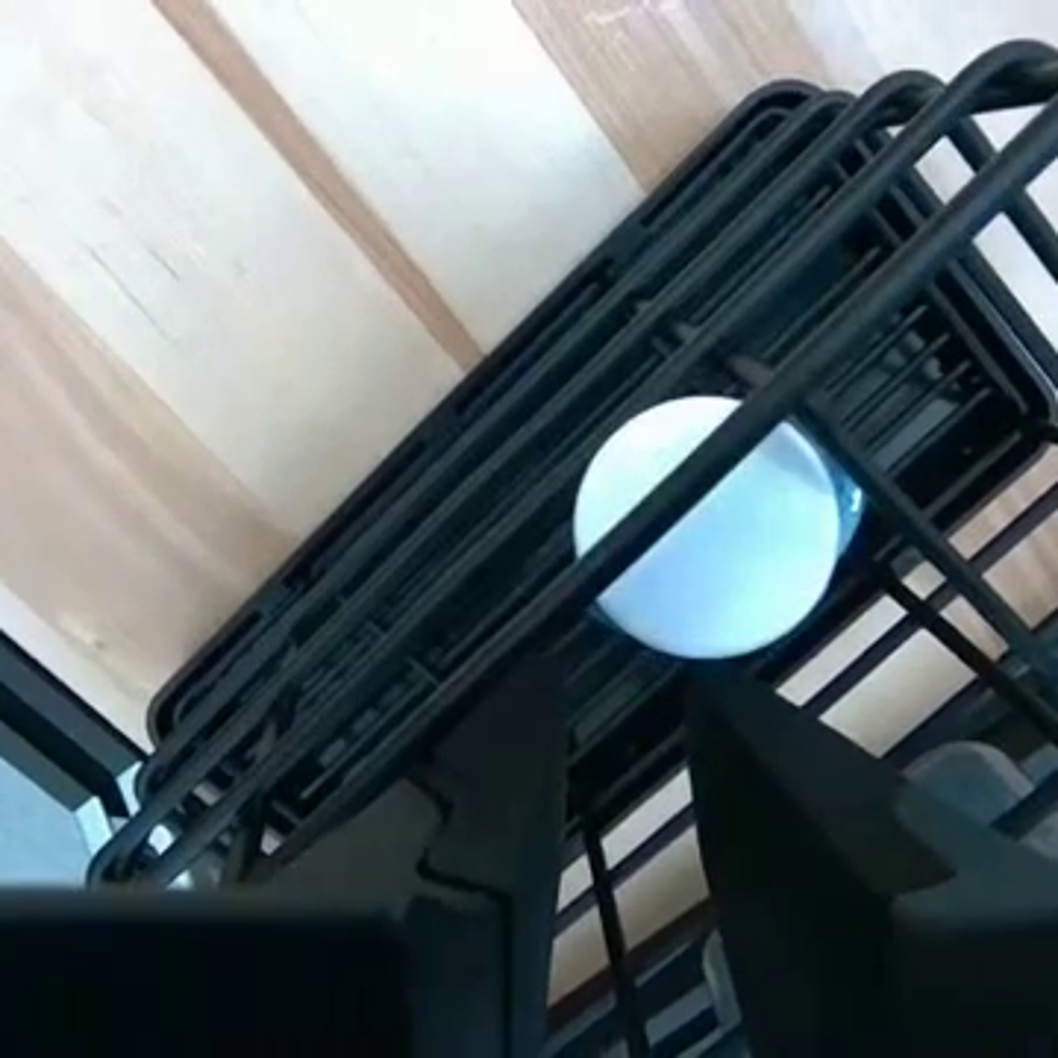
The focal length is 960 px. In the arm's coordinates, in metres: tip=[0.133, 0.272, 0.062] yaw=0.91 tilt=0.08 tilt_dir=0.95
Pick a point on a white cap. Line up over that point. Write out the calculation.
White cap: at (727, 583)
Spot straight below the gripper: (561, 492)
Error right in the picture ~ 0.007 m
Error up in the picture ~ 0.018 m, ignoring height (the point only appears below the landing spot because of the viewpoint)
Picture right, in the arm's axes = (cos(yaw), sin(yaw)) = (cos(0.91), sin(0.91)) = (0.614, 0.790)
Picture up, in the arm's axes = (-sin(yaw), cos(yaw)) = (-0.790, 0.614)
Move = error right * picture right + error up * picture up = 0.007 * (0.614, 0.790) + 0.018 * (-0.790, 0.614) = (-0.010, 0.017) m
Goal = tip + move = (0.133, 0.272) + (-0.010, 0.017) = (0.123, 0.289) m
Distance to move = sqrt((-0.010)**2 + 0.017**2) = 0.01972 m
Lined up already (within 0.02 m)? 0.01972 < 0.02, so yes
